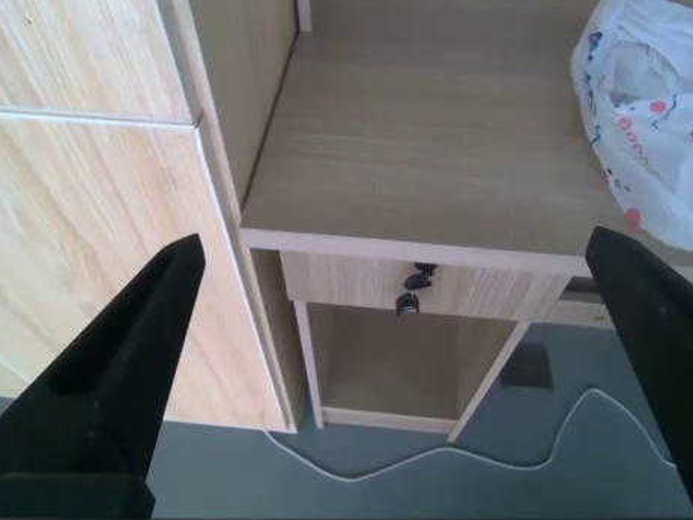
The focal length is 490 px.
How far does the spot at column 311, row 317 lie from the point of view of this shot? Around 0.666m.
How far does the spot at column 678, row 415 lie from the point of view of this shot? Around 0.093m.
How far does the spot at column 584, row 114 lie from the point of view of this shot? Around 0.514m.
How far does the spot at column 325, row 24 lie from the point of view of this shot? Around 0.656m.
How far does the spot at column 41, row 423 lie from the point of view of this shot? Around 0.076m.
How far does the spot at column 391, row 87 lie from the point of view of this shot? Around 0.578m.
